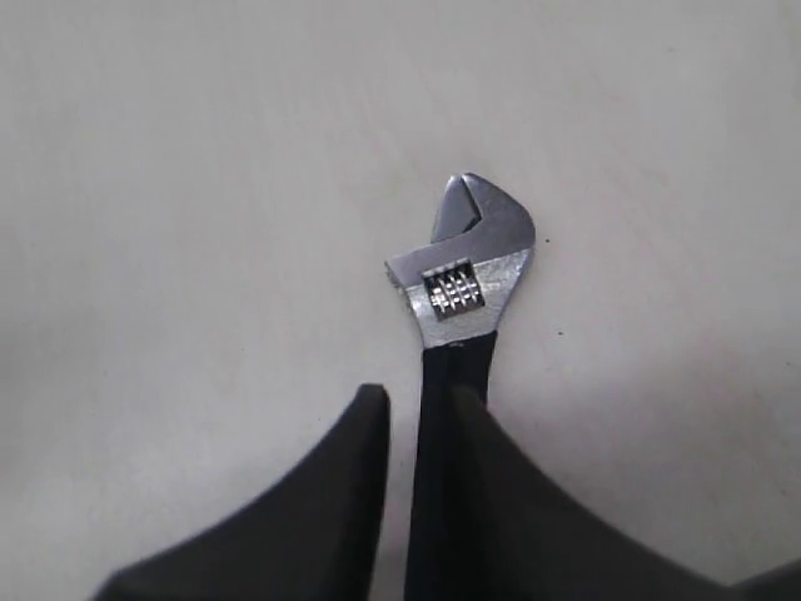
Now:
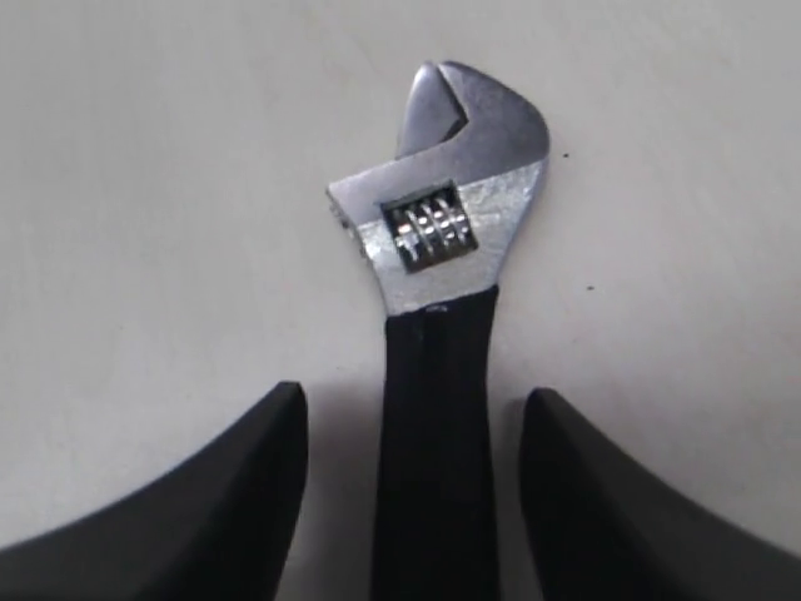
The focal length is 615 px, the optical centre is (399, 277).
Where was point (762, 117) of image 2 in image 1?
[686, 217]
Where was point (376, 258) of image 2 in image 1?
[417, 310]
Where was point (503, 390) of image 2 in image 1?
[500, 402]
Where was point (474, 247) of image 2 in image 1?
[482, 304]
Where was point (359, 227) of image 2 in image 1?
[407, 288]
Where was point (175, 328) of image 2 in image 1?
[278, 353]
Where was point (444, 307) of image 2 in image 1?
[461, 344]
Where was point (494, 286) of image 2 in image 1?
[495, 331]
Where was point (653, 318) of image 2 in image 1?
[604, 356]
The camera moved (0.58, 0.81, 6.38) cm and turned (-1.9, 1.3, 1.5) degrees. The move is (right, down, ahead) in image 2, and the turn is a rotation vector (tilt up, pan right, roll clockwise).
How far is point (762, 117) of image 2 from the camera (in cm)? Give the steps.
Match in image 1: (686, 217)
Lens distortion: small
Without the rotation = (686, 217) rotated by (1.9, -1.3, -1.5) degrees = (668, 190)
Parallax in x = 668 − 762 = -94 px
Pixels from centre = 668 − 399 = 269 px
Depth = (focal length × move right − pixels from centre × move ahead) ÷ parallax = (615 × 0.58 − 269 × 6.38) ÷ (-94) = (356.7 − 1716.22) ÷ (-94) = -1359.52 ÷ (-94) = 14.5 cm
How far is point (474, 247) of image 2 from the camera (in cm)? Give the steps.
Match in image 1: (482, 304)
Lens distortion: small
Without the rotation = (482, 304) rotated by (1.9, -1.3, -1.5) degrees = (468, 282)
Parallax in y = 282 − 247 = 35 px
Pixels from centre = 282 − 277 = 5 px
Depth = (focal length × move down − pixels from centre × move ahead) ÷ parallax = (615 × 0.81 − 5 × 6.38) ÷ 35 = (498.15 − 31.9) ÷ 35 = 466.25 ÷ 35 = 13.3 cm
